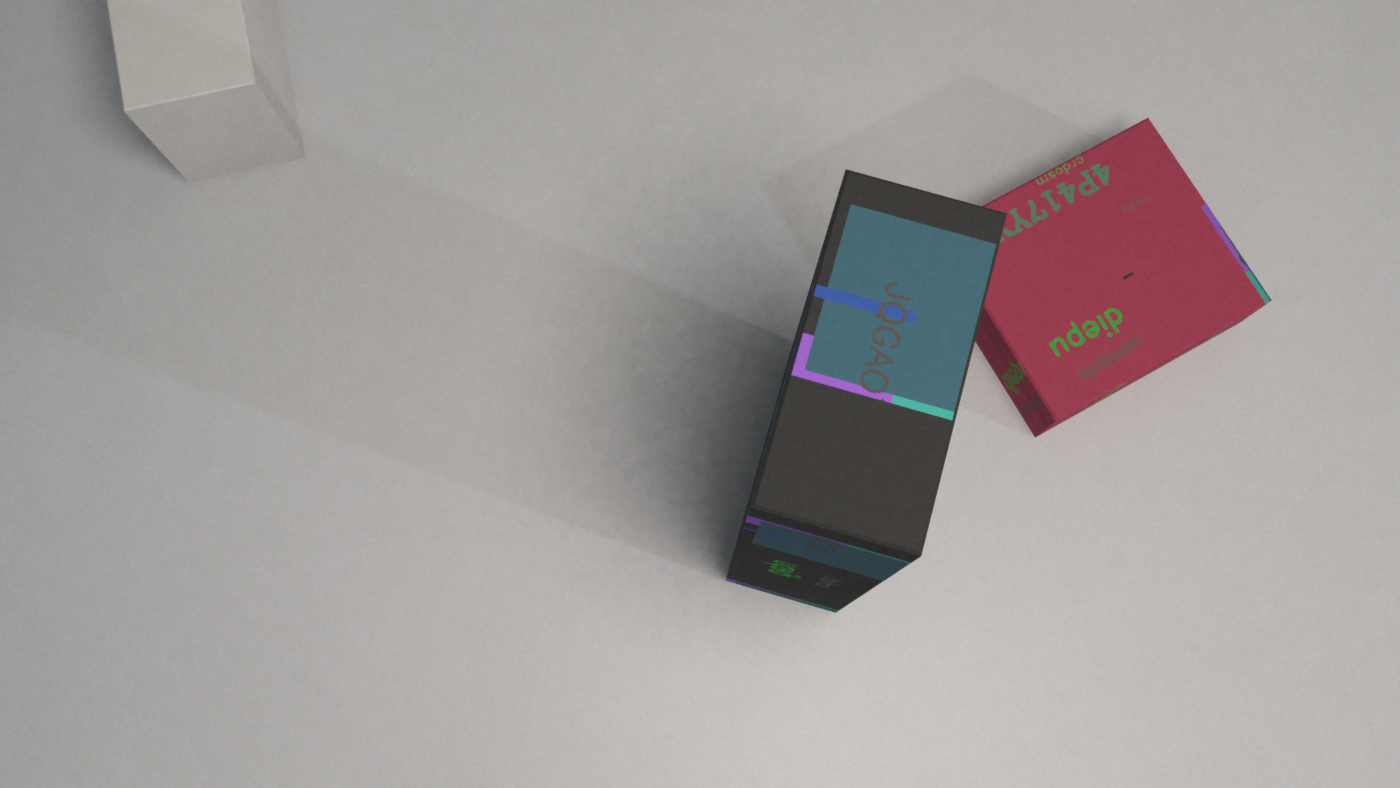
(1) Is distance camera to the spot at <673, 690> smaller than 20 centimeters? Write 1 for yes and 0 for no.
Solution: 0
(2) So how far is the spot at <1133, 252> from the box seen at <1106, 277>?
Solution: 1.3 centimeters
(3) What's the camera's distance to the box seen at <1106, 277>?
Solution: 46.7 centimeters
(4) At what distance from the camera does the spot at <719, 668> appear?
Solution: 46.3 centimeters
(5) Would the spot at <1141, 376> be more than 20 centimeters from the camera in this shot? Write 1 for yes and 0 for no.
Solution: 1
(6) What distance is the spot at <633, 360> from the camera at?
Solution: 48.7 centimeters
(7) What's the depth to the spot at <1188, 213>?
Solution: 47.2 centimeters
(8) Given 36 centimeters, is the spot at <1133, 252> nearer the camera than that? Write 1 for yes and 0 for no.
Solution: 0
